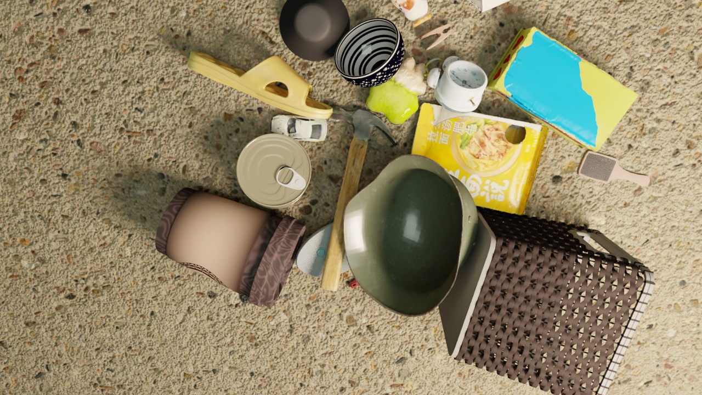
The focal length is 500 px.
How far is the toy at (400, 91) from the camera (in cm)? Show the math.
Opposite edges: (372, 111), (424, 63)
True span across the view: about 12.5 cm
Span in pixels = sqrt((424 - 372)^2 + (111 - 63)^2) = 71 px
Depth = focal length * true span / span in pixels = 500 * 12.5 / 71 = 88.0 cm
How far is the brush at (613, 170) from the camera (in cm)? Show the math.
Opposite edges: (580, 162), (649, 182)
True span across the view: about 13.4 cm
Span in pixels = sqrt((649 - 580)^2 + (182 - 162)^2) = 72 px
Depth = focal length * true span / span in pixels = 500 * 13.4 / 72 = 93.1 cm
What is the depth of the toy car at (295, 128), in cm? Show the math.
Opposite edges: (271, 124), (326, 132)
True span across the view: about 10.3 cm
Span in pixels = sqrt((326 - 271)^2 + (132 - 124)^2) = 56 px
Depth = focal length * true span / span in pixels = 500 * 10.3 / 56 = 92.0 cm
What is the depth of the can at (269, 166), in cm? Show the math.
Opposite edges: (236, 171), (311, 171)
True span across the view: about 13.5 cm
Span in pixels = 311 - 236 = 75 px
Depth = focal length * true span / span in pixels = 500 * 13.5 / 75 = 90.0 cm
